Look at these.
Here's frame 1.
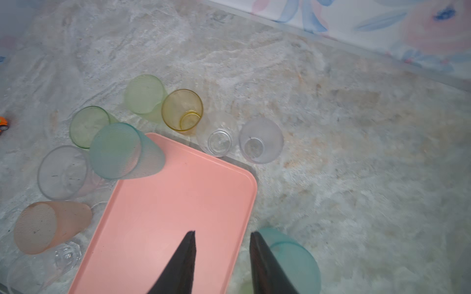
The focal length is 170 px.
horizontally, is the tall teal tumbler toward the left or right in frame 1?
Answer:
left
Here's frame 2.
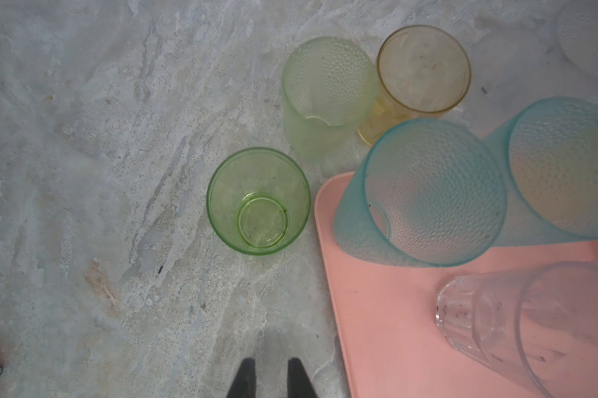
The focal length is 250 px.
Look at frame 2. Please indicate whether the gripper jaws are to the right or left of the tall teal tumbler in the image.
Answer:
left
